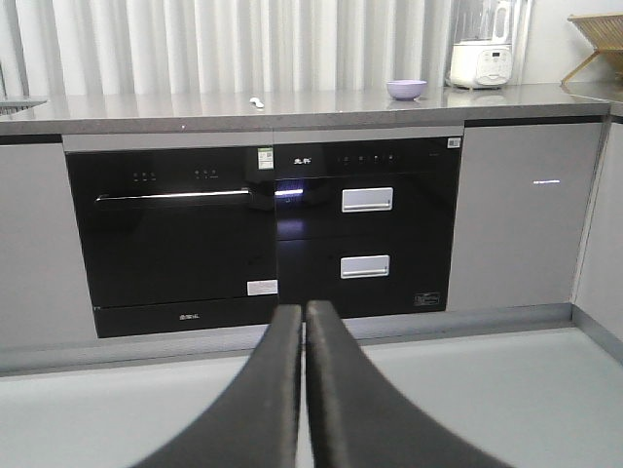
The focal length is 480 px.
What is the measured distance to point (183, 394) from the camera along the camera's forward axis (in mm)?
1474

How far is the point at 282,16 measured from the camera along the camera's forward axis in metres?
1.914

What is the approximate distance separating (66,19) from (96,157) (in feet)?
2.561

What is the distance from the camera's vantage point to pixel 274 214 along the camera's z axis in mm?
1487

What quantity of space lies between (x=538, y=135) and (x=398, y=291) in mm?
663

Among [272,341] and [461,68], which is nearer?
[272,341]

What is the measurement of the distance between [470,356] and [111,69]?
66.86 inches

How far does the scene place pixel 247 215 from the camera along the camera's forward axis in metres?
1.474

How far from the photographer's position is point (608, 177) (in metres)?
1.526

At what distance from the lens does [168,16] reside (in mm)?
1835

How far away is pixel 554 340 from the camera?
5.587 feet

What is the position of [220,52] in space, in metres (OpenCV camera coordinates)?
(-0.325, -0.644, 1.942)

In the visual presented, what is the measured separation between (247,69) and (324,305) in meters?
1.955

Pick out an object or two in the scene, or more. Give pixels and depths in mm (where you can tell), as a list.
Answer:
- grey counter (146, 107)
- lavender-purple bowl (407, 90): 1568 mm
- small pale spoon (257, 101): 1559 mm

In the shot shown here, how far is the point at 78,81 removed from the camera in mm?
1888

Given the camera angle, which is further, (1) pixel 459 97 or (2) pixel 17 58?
(2) pixel 17 58

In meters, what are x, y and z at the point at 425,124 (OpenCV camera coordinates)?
(0.374, -0.265, 1.449)

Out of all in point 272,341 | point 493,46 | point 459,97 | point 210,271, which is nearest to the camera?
point 272,341
